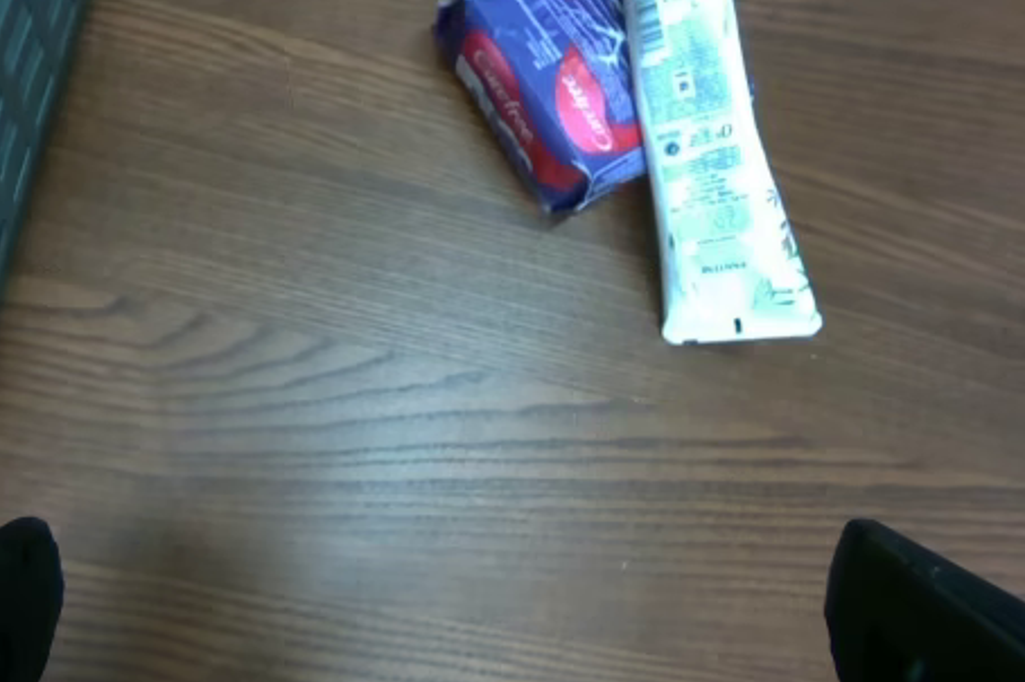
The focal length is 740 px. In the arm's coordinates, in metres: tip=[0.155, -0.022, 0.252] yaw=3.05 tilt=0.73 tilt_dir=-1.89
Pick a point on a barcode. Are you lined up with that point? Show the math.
Barcode: at (646, 5)
Going straight down, the gripper lands at: (320, 507)
Offset right in the picture ≈ 0.136 m
Offset up in the picture ≈ 0.230 m
Picture right, in the arm's axes = (cos(yaw), sin(yaw)) = (cos(3.05), sin(3.05)) = (-0.996, 0.091)
Picture up, in the arm's axes = (-sin(yaw), cos(yaw)) = (-0.091, -0.996)
Move = offset right × picture right + offset up × picture up = 0.136 × (-0.996, 0.091) + 0.230 × (-0.091, -0.996) = (-0.156, -0.217) m
Goal = tip + move = (0.155, -0.022) + (-0.156, -0.217) = (-0.001, -0.239) m
Length of the move = √((-0.156)² + (-0.217)²) = 0.267 m
Lined up (within 0.02 m)? 0.267 ≥ 0.02, so no
